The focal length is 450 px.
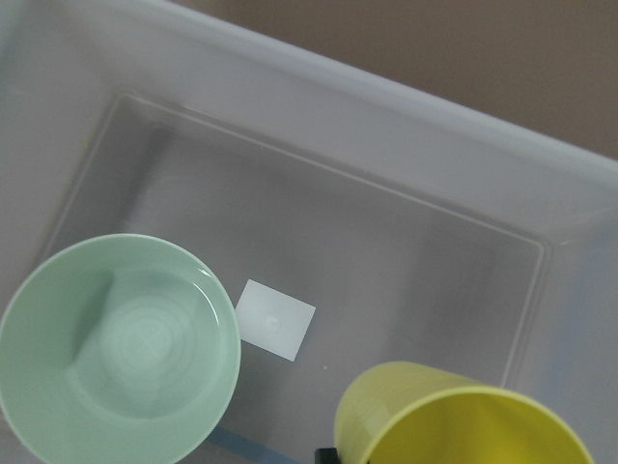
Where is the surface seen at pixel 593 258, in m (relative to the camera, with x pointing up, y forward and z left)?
(-0.013, 0.245, -0.155)

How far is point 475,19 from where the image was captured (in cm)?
30.4

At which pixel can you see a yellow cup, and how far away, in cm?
(463, 416), 20.1 cm

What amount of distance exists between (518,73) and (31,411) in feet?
1.146

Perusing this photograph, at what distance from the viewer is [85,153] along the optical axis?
0.917 ft

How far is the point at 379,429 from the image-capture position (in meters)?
0.159

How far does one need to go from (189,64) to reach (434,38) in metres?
0.167

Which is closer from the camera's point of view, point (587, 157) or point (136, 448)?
point (587, 157)

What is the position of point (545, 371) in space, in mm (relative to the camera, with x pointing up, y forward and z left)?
(-77, 252, -133)

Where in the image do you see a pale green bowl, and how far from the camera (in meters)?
[120,347], 0.265 meters

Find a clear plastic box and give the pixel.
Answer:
[385,127]

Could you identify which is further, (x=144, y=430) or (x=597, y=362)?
(x=144, y=430)

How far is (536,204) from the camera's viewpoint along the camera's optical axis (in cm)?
24.7

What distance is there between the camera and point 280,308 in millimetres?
273

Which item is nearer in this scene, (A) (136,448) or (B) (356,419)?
(B) (356,419)

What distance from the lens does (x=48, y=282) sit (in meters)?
0.232

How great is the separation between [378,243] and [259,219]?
75mm

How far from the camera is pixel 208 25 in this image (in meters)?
0.192

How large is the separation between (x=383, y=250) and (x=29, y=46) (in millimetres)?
215

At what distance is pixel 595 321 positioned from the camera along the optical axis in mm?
226
